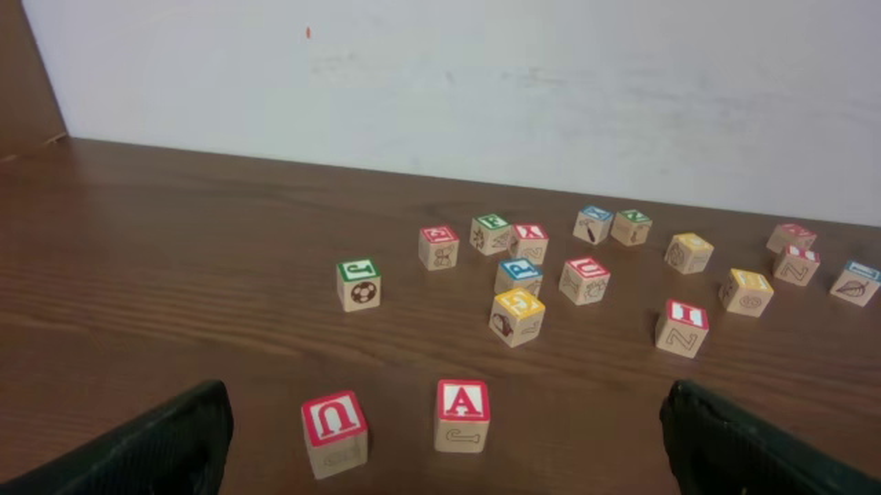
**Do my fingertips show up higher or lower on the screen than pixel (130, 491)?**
In the picture, the fingertips appear higher than pixel (130, 491).

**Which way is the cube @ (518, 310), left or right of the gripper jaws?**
I'm going with right.

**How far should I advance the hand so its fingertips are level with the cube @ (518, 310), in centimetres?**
The cube @ (518, 310) is 21.6 cm ahead.

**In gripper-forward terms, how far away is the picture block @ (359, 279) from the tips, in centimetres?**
23.8 cm ahead.

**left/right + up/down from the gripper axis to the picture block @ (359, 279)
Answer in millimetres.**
It's 67 mm left and 107 mm down.

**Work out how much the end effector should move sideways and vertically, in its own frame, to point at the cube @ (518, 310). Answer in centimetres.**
You'd move 5.7 cm right and 12.1 cm down.

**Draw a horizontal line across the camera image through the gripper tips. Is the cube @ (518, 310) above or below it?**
In the camera image, the cube @ (518, 310) is above the gripper tips.

